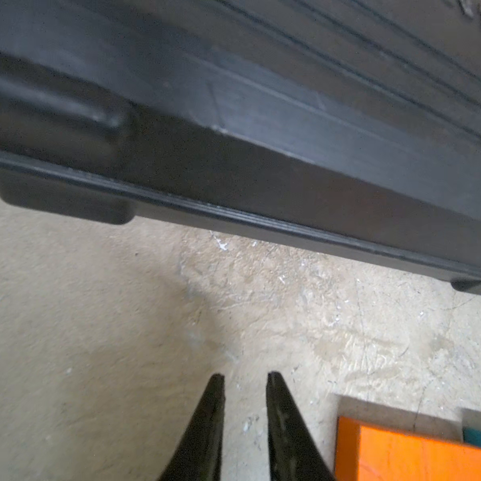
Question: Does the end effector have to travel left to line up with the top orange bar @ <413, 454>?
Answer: Nope.

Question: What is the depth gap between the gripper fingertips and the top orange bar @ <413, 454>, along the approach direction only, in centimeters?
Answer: Around 0.6 cm.

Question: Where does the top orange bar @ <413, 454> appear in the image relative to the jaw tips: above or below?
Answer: Below.

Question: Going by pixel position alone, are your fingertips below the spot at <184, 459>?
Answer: Nope.

